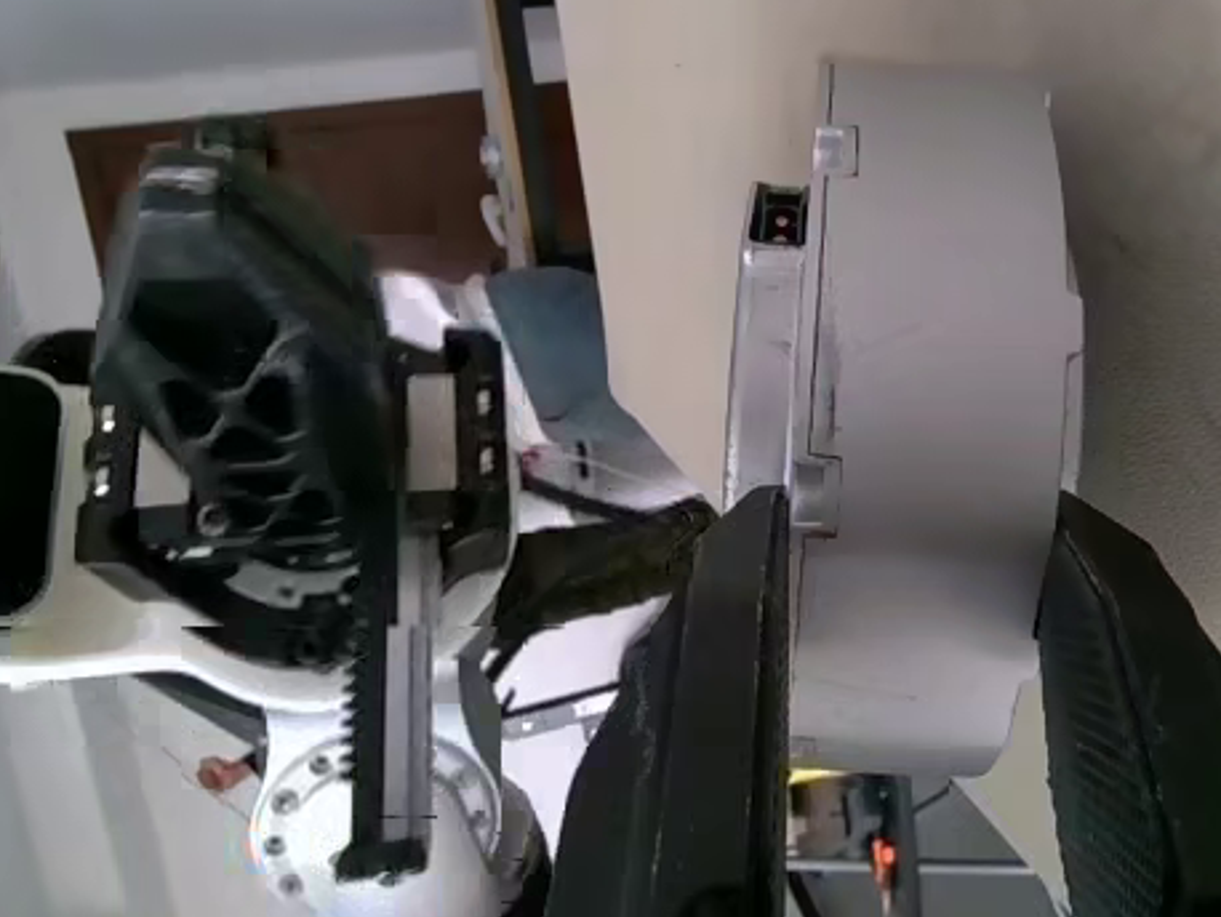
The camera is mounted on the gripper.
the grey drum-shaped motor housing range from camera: 90 millimeters.
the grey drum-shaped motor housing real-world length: 70 millimeters.
